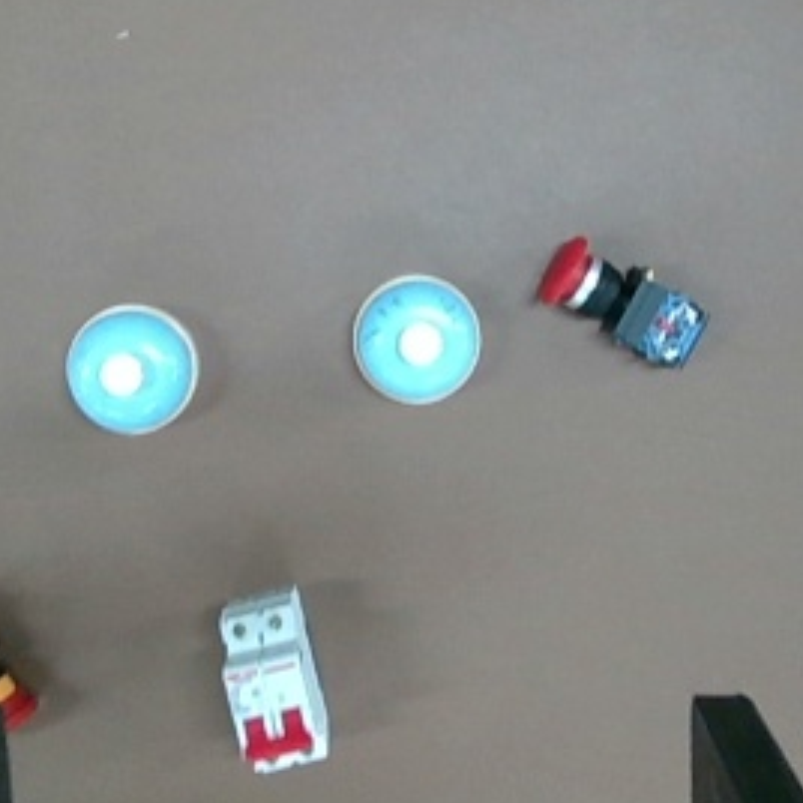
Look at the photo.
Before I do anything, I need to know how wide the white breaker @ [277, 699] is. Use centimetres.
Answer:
about 4.2 centimetres
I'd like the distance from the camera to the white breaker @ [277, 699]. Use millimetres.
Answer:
about 528 millimetres
